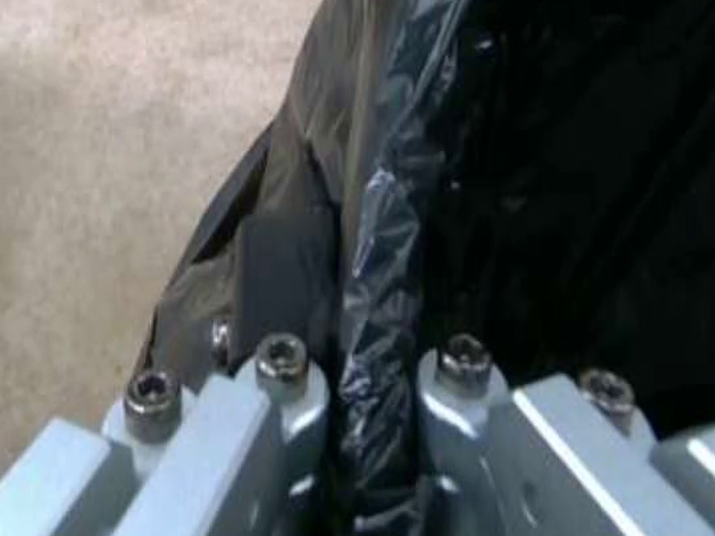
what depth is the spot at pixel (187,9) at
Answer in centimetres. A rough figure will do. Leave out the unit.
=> 106
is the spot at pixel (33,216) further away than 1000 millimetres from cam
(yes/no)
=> no
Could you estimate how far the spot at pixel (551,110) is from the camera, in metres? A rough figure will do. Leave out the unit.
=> 0.19
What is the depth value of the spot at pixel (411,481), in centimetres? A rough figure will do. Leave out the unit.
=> 11
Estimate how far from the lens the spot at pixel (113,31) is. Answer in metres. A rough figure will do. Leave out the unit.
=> 1.00
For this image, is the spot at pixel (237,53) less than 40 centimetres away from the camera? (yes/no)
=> no
